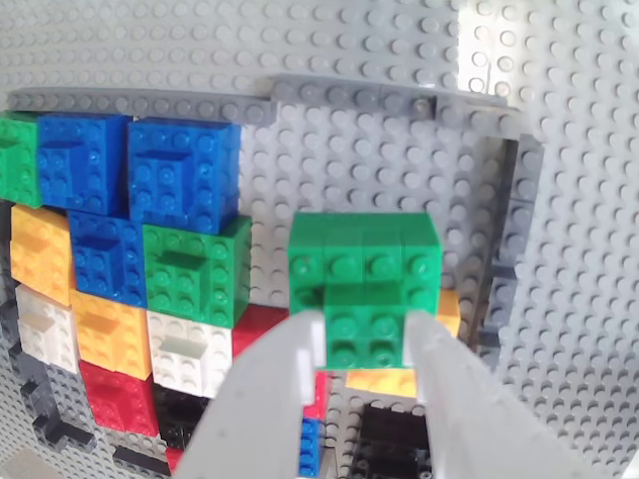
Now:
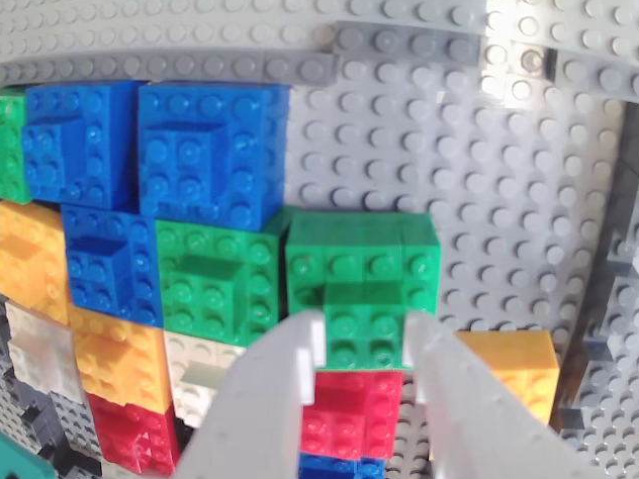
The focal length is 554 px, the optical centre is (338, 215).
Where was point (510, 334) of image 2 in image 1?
hidden
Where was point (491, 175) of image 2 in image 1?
[395, 195]
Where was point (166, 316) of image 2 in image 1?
[149, 299]
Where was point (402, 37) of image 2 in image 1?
[321, 90]
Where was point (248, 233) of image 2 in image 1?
[210, 236]
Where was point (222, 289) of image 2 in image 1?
[192, 277]
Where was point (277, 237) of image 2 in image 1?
[232, 239]
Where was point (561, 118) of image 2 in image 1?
[451, 150]
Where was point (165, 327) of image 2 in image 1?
[148, 307]
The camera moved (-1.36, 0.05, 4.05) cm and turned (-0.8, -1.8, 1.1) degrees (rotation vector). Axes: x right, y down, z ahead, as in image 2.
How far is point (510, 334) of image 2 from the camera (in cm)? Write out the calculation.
Same point in image 1: hidden, so can't triangulate
Estimated depth ≈ 13.5 cm
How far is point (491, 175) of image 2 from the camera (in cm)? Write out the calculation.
Same point in image 1: (395, 195)
Lens distortion: too large to triangulate
Estimated depth ≈ 12.5 cm
